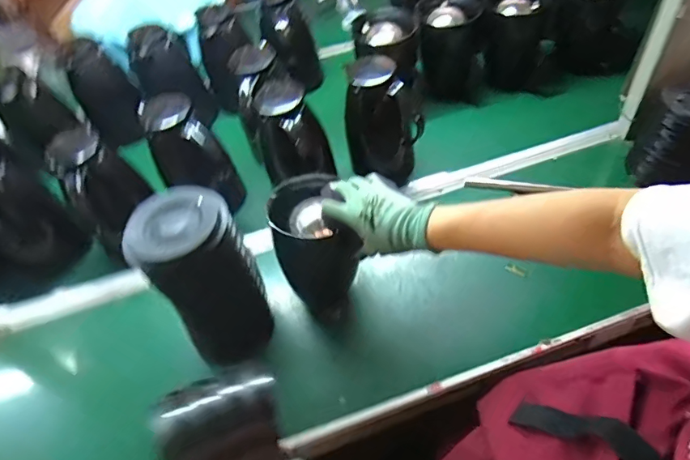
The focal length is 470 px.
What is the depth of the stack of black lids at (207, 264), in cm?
65.7
